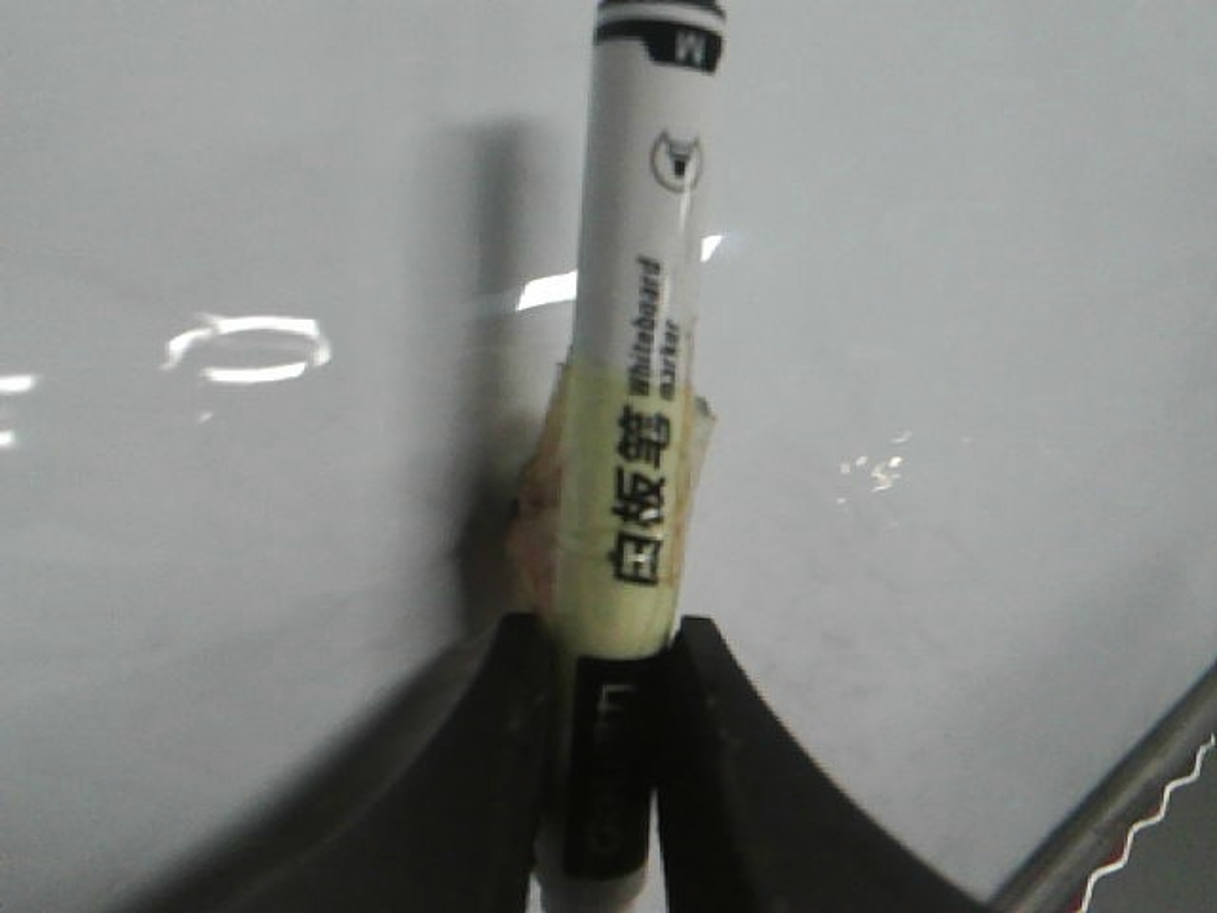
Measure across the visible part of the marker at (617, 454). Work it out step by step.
True span ≈ 1.4 cm
Opposite edges: (562, 451), (693, 460)
Apparent span = sqrt((693 - 562)^2 + (460 - 451)^2) = 131 px
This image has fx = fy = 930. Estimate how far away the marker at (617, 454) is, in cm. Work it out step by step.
Depth = focal length * true span / apparent span = 930 * 1.4 / 131 = 9.9 cm
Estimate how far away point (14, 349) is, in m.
0.094
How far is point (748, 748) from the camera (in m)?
0.084
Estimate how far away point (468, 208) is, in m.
0.121
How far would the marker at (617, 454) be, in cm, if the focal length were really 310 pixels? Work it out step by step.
Depth = focal length * true span / apparent span = 310 * 1.4 / 131 = 3.3 cm
